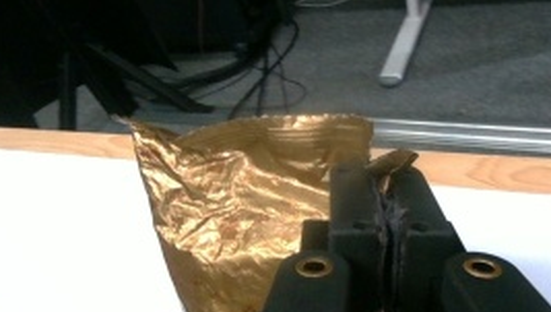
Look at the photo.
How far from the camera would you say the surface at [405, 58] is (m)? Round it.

1.41 meters or so.

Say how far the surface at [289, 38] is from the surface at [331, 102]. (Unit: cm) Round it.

47 centimeters or so.

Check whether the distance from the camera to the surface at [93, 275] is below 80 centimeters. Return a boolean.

true

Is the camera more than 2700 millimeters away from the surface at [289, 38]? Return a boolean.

false

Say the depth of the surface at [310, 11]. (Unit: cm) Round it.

Around 187 centimeters.

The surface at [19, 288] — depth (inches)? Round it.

About 14 inches.

